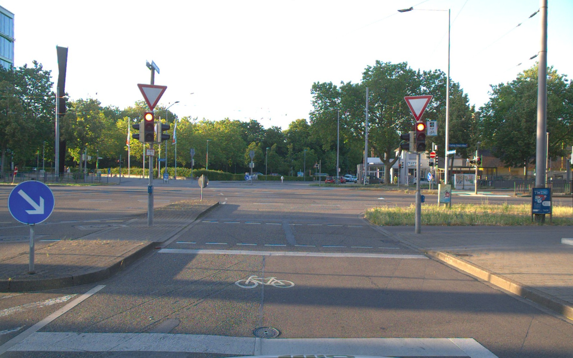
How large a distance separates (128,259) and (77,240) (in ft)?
11.1

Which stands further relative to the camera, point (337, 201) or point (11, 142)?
point (11, 142)

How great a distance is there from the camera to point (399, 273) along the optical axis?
811 cm

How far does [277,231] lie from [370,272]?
6.11 m

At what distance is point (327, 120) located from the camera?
6565 centimetres

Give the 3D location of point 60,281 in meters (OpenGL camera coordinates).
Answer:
(-3.13, -1.37, -6.53)

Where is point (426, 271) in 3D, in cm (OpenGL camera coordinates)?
(237, -159, -843)

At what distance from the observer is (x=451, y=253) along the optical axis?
970cm

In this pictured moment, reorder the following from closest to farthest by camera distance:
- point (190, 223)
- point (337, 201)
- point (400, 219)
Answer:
point (190, 223)
point (400, 219)
point (337, 201)

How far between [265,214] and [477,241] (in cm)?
879

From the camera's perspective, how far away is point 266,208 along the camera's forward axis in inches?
858

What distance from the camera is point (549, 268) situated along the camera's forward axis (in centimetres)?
800

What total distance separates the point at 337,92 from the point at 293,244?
58.1 m

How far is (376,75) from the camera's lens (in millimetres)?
63322

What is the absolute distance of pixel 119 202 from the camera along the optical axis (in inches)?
938

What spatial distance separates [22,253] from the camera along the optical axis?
9543 mm

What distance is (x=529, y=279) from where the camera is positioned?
7.17 meters

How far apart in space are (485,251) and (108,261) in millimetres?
7322

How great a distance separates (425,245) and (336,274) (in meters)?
4.58

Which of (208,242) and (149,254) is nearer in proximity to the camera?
(149,254)

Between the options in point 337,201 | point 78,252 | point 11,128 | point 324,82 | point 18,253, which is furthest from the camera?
point 324,82

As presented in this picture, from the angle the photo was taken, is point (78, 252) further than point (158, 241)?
No

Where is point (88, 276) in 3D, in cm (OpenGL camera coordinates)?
(-287, -136, -681)
